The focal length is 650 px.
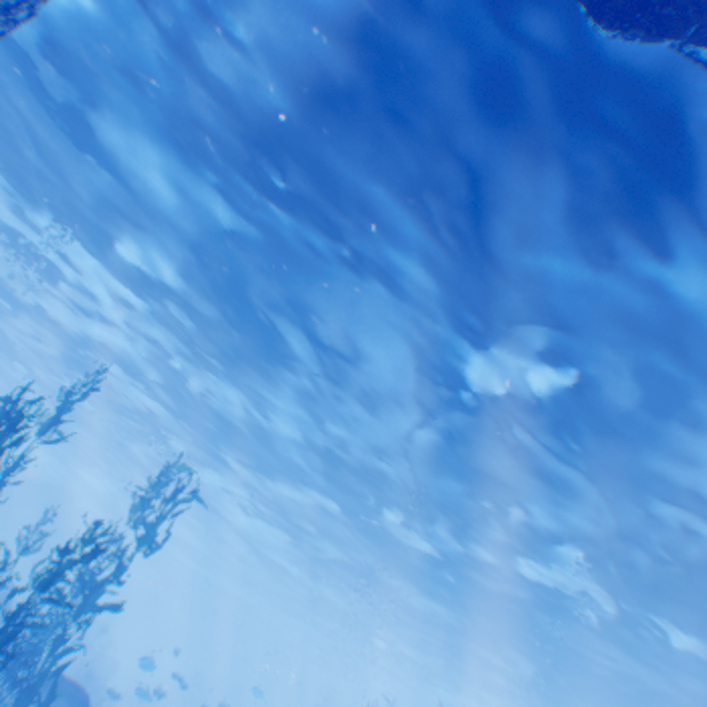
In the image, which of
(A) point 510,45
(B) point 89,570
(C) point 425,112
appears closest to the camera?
(A) point 510,45

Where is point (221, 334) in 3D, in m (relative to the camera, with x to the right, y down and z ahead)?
(-4.12, -0.54, 19.30)

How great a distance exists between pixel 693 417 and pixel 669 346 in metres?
1.91

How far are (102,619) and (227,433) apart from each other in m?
45.4

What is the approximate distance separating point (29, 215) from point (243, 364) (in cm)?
816

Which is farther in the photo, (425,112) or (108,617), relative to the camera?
(108,617)

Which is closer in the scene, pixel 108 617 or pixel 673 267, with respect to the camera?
pixel 673 267

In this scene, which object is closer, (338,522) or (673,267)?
(673,267)

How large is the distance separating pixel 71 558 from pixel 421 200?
27.6 ft

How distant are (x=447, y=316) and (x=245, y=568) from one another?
39588 millimetres

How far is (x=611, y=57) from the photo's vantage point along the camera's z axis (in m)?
8.71

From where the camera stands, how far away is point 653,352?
1212cm

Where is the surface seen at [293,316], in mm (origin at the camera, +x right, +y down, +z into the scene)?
(-1635, -912, 16588)

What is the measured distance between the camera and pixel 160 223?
16109 millimetres

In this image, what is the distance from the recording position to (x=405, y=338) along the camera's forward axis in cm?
1513

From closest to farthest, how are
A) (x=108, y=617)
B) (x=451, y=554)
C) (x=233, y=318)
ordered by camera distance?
(x=233, y=318)
(x=451, y=554)
(x=108, y=617)

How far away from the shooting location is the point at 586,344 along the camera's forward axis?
1269cm

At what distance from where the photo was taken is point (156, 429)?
30548mm

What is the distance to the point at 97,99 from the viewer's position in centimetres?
1353

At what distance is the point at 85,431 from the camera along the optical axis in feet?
127

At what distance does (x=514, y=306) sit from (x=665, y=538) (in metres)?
7.92

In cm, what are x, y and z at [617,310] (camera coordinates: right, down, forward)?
(428, -67, 1174)

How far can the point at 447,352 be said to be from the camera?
14811mm
